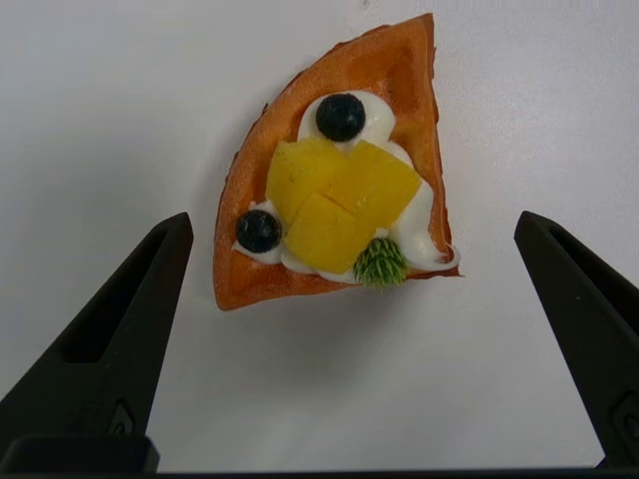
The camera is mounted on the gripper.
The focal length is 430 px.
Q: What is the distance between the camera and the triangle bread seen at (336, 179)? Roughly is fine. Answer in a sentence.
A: The triangle bread seen at (336, 179) sits about 114 millimeters away.
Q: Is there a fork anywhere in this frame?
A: No, there is no fork in view.
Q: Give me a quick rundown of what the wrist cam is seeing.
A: A wedge-shaped waffle piece sits on a plain white surface, topped with white cream, yellow chunks, two dark round berries and a green tuft. Dark gripper fingers show at the left and right edges, with the waffle between them but not touching either one.
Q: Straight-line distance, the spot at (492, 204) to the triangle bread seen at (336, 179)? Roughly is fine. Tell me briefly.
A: 82 millimeters
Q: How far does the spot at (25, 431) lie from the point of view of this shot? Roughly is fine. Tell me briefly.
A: Maybe 62 millimeters.
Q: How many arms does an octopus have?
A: An octopus has eight arms.
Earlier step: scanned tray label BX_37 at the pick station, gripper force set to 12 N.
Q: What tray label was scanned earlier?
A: BX_37
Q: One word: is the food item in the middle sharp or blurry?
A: Sharp
